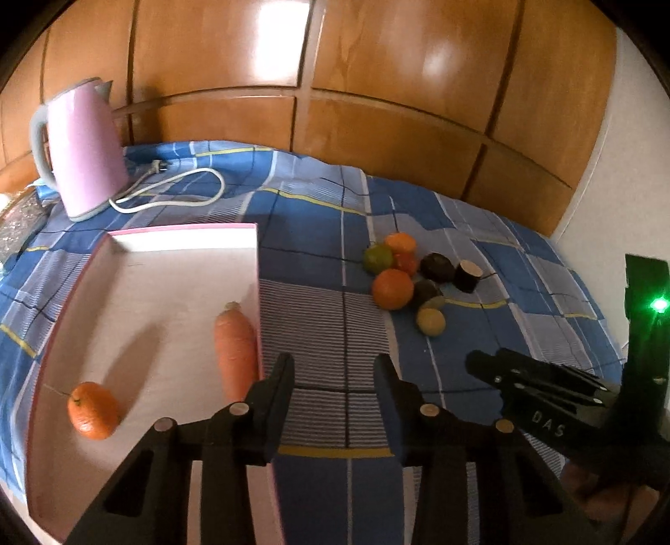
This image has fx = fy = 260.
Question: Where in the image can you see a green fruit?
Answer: <378, 258>

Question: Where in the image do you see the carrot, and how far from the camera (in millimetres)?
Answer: <235, 347>, 154 millimeters

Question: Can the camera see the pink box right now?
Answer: yes

